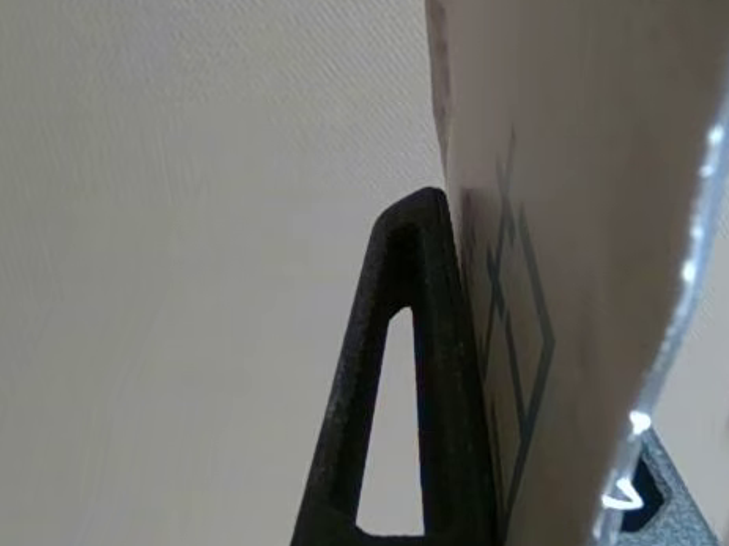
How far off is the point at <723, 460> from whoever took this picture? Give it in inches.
The distance from the camera to the point at <723, 460> is 16.1 in.
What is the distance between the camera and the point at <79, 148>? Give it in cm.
The point at <79, 148> sits 24.3 cm from the camera.
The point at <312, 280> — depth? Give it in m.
Along the camera's viewing axis, the point at <312, 280> is 0.290 m out.
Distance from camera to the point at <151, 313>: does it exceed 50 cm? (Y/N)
N
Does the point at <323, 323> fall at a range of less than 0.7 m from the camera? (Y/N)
Y
